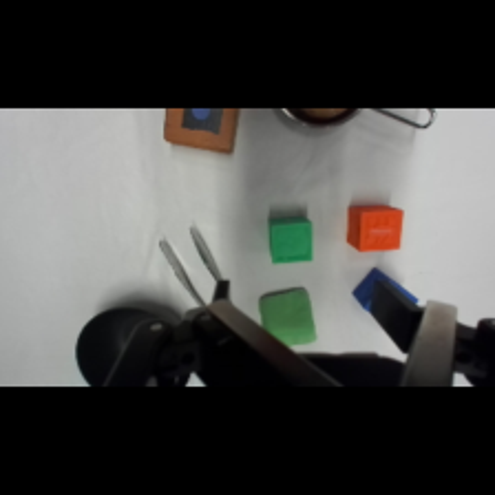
will need to grip the green block located at <290, 237>, how wide is it

2.2 in

What depth does the camera see the green block located at <290, 237> at?

14.6 in

Compute the depth of the red block located at <374, 228> in camera coordinates.

14.3 in

